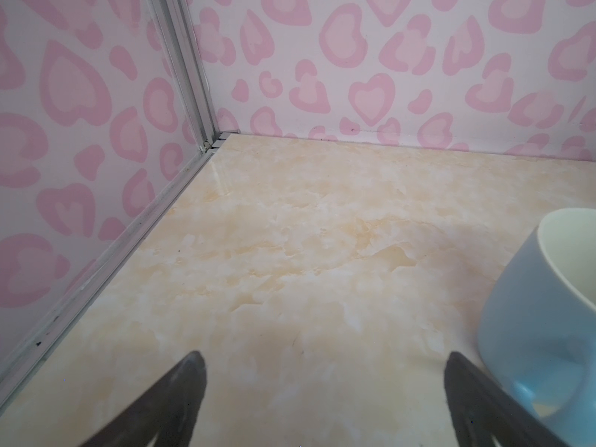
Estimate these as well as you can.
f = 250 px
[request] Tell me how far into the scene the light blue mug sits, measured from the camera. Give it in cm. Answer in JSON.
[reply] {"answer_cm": 11.1}
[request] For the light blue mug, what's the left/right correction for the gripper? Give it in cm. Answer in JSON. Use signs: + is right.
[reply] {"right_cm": 11.5}
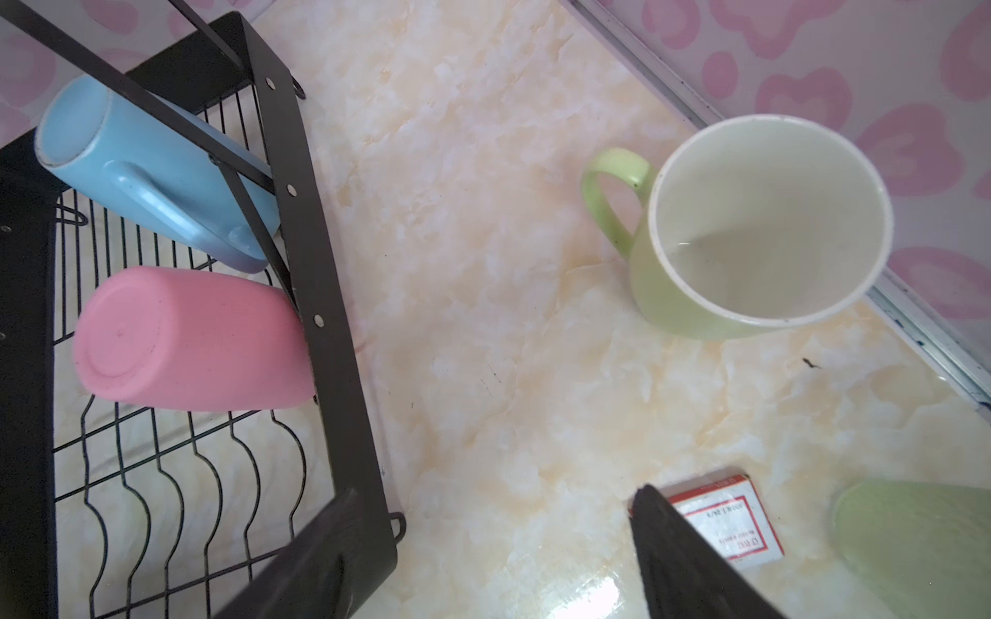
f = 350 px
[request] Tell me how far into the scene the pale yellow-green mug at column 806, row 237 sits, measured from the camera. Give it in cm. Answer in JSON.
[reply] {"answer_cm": 15.5}
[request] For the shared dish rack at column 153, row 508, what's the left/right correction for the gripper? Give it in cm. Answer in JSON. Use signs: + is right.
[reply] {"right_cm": -26.2}
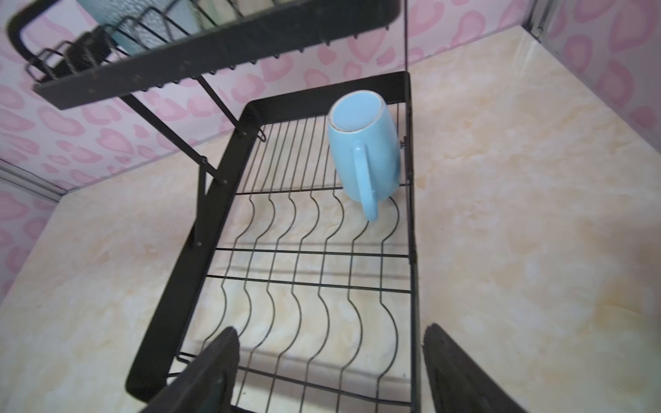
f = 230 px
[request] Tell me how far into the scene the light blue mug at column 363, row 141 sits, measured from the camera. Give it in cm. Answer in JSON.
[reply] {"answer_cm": 22.7}
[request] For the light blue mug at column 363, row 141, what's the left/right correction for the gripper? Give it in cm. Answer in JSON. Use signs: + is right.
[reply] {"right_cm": 3.3}
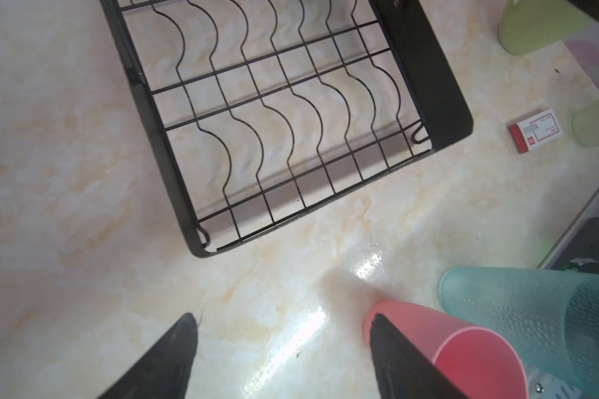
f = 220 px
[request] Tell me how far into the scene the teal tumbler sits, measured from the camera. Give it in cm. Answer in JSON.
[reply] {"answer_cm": 16.9}
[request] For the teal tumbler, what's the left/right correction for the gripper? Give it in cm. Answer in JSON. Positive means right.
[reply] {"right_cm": 20.1}
